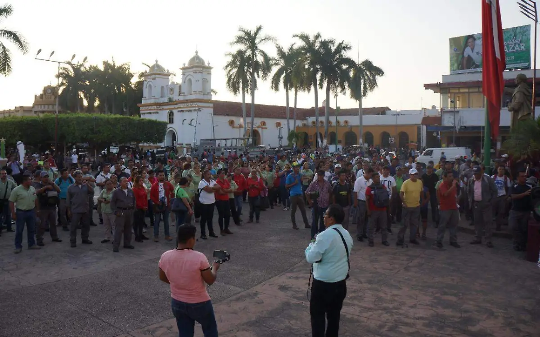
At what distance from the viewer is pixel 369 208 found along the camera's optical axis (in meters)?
9.81

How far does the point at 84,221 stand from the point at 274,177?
22.9 ft

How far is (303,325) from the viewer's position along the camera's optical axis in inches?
226

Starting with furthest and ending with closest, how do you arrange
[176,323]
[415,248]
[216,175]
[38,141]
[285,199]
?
[38,141] → [285,199] → [216,175] → [415,248] → [176,323]

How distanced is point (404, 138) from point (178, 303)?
196ft

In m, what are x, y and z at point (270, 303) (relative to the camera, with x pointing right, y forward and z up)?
(0.01, 6.52, -1.90)

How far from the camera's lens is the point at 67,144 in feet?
141

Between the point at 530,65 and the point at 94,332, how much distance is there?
4232cm

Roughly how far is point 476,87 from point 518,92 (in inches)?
1031

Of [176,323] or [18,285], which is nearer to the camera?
[176,323]

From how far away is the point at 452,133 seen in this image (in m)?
39.5

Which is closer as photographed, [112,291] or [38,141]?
[112,291]

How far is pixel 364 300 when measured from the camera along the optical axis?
6.56 metres

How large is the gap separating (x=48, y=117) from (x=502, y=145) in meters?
39.2

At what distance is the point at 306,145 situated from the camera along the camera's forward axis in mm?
55500

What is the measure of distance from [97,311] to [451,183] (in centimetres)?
720

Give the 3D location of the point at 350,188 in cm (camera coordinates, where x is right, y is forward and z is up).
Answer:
(192, 1099, -47)

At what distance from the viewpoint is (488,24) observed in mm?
12156

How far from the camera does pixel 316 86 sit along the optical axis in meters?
42.2

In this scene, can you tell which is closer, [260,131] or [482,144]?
[482,144]

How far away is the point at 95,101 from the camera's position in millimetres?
61438

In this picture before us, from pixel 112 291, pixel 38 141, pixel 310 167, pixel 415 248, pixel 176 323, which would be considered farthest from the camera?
pixel 38 141

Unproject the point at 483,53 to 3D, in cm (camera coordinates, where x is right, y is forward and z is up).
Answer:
(575, 1241, 308)
